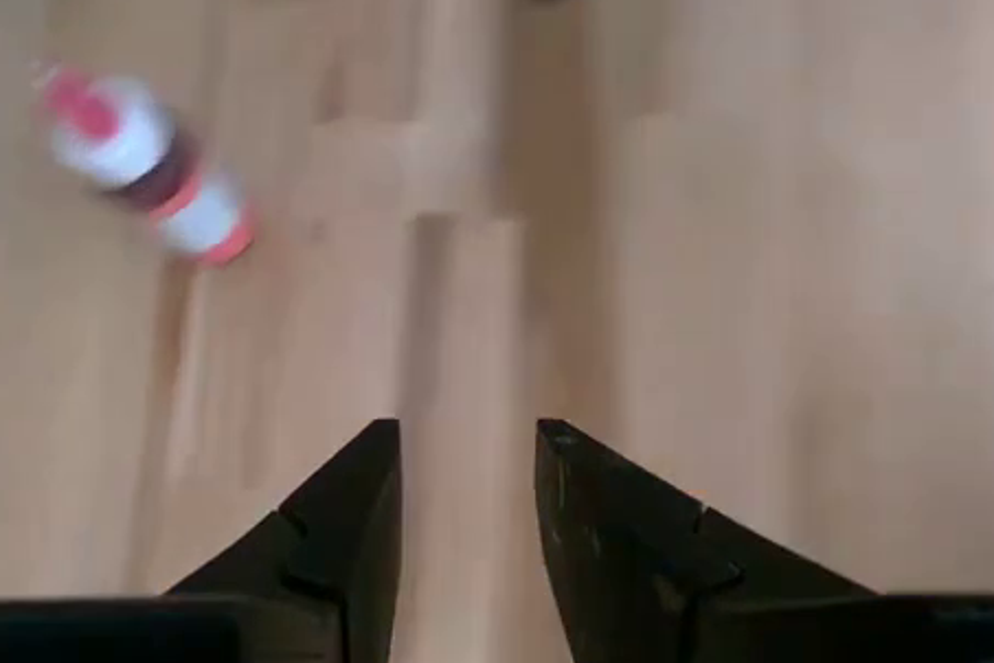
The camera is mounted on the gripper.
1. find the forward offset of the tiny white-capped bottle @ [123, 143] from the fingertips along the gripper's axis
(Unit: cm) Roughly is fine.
11
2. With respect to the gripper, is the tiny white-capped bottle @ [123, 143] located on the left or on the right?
left
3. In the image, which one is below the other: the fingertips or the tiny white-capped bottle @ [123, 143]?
the fingertips
